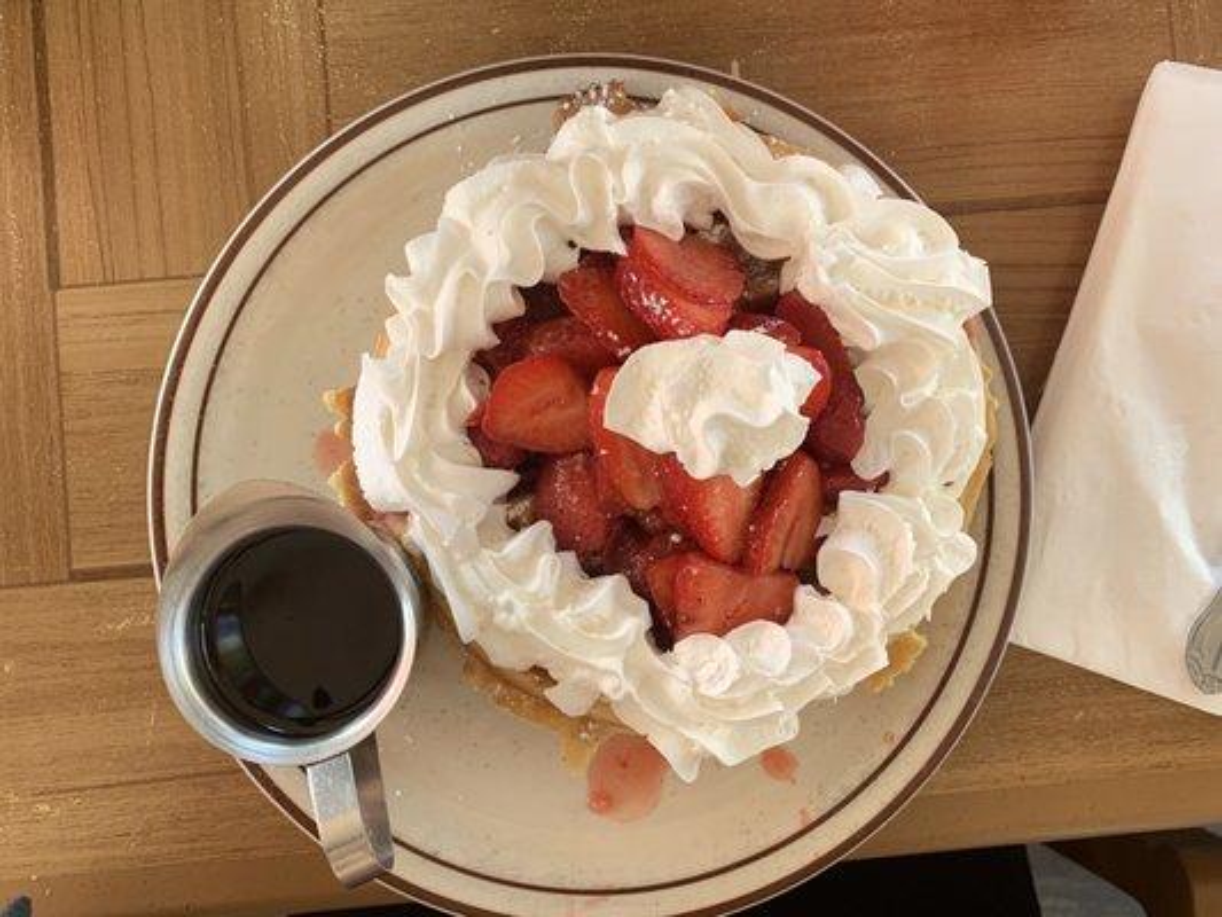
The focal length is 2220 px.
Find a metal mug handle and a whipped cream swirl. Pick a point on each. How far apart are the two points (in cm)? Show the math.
Metal mug handle: at (351, 812), depth ≈ 59.5 cm
Whipped cream swirl: at (828, 267), depth ≈ 59.7 cm
Offset across the image ≈ 19.5 cm
Depth offset = 59.7 − 59.5 = 0.2 cm
Distance = √(offset across the image² + depth offset²) = √(19.5² + 0.2²) = 19.5 cm
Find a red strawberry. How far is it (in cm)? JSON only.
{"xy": [844, 386], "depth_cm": 60.8}
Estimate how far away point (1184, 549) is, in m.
0.67
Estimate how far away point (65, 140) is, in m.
0.68
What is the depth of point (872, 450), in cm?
61.2
